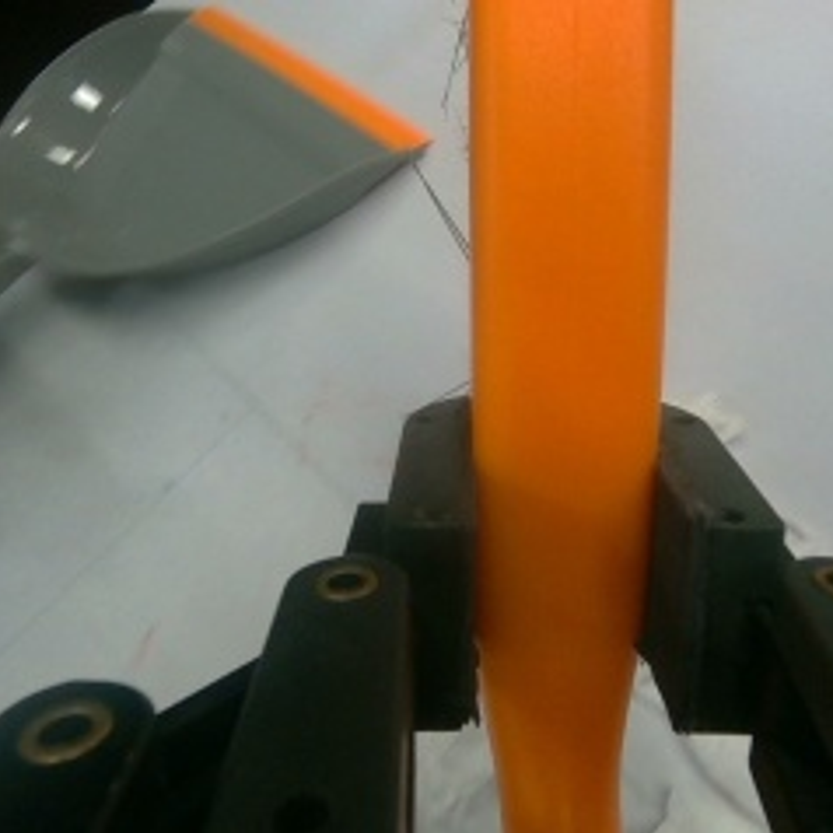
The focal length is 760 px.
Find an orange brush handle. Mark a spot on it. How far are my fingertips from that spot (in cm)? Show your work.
Where the fingertips would meet: pixel (541, 463), depth ~ 11.2 cm
Orange brush handle: pixel (572, 57), depth ~ 7.9 cm
Forward = object depth - fingertip depth = 7.9 - 11.2 = -3.3 cm
Right of the fingertips ~ 0.1 cm
Down from the fingertips ~ -4.4 cm
Distance = sqrt(forward**2 + right**2 + down**2) = sqrt((-3.3)**2 + 0.1**2 + (-4.4)**2) = 5.5 cm
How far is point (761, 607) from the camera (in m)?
0.075
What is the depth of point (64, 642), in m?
0.260
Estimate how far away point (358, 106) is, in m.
0.329
